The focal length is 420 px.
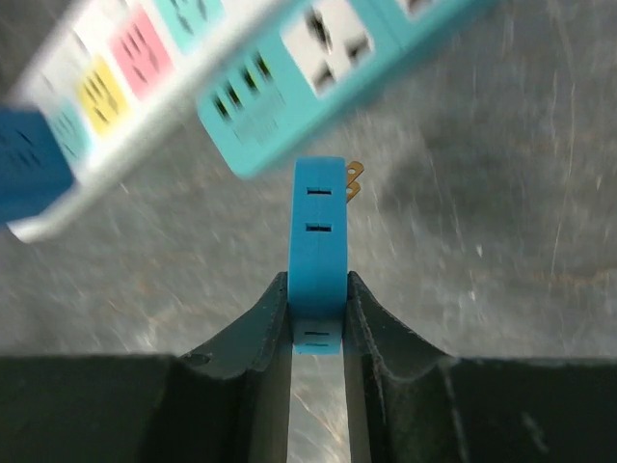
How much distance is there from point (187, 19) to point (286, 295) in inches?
6.31

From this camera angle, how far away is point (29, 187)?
0.848 feet

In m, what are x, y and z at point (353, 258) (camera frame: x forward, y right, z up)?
(0.232, 0.025, -0.015)

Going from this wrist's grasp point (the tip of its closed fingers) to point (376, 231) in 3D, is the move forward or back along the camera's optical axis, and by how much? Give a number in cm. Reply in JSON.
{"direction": "forward", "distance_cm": 7.2}

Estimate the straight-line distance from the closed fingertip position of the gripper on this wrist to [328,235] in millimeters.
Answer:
26

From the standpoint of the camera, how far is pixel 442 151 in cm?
19.6

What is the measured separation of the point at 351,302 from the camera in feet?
0.37

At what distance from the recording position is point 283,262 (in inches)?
10.03

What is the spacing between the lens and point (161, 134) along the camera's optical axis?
27.5 cm

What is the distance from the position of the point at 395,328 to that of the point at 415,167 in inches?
5.04

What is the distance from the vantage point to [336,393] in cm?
26.1

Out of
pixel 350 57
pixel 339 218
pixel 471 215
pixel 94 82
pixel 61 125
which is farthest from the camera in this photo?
pixel 61 125

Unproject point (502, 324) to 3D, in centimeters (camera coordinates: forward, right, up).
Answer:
(20.3, 9.7, -4.6)

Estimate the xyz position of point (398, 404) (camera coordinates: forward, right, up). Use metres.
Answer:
(0.047, 0.010, -0.020)

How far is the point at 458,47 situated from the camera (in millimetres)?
182

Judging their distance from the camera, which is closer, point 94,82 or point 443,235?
point 443,235

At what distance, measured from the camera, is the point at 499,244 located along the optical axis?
0.637 ft

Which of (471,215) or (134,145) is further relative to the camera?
(134,145)

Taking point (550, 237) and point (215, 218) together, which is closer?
point (550, 237)

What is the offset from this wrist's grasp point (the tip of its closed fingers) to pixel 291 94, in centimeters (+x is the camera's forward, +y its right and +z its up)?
(4.2, -1.1, 8.0)

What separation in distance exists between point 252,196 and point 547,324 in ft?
0.56

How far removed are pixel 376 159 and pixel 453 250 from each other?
6.0cm

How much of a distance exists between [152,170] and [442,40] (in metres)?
0.20

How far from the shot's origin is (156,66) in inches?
8.80

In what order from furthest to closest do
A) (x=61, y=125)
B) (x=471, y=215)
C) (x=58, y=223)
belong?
1. (x=58, y=223)
2. (x=61, y=125)
3. (x=471, y=215)

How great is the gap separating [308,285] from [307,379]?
0.547 ft

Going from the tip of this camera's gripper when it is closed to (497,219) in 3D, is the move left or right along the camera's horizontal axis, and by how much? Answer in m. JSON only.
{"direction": "right", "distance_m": 0.085}
